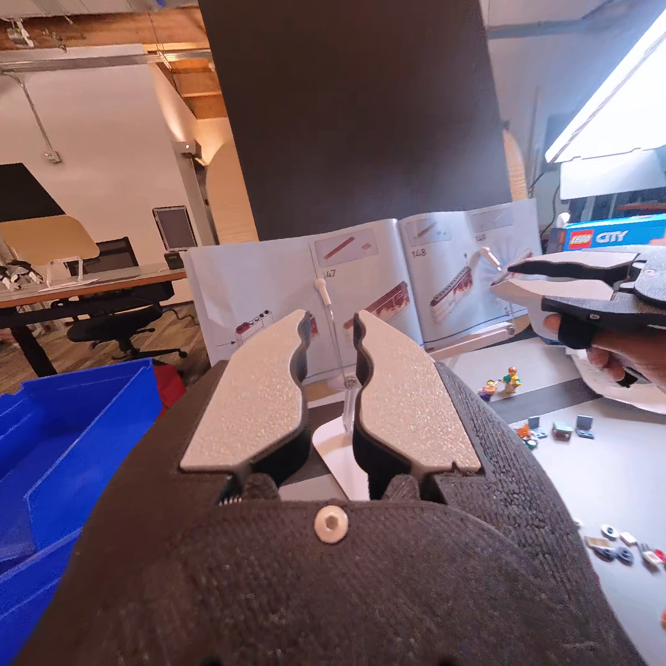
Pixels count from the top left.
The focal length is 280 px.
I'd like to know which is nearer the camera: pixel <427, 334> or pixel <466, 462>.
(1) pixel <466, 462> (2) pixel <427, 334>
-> 1
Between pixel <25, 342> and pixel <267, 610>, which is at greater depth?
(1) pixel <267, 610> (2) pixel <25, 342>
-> 2
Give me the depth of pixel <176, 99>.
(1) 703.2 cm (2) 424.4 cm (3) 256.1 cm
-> 2
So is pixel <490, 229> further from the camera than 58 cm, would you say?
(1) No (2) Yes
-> 1
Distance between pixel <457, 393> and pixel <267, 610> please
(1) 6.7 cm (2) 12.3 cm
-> 1
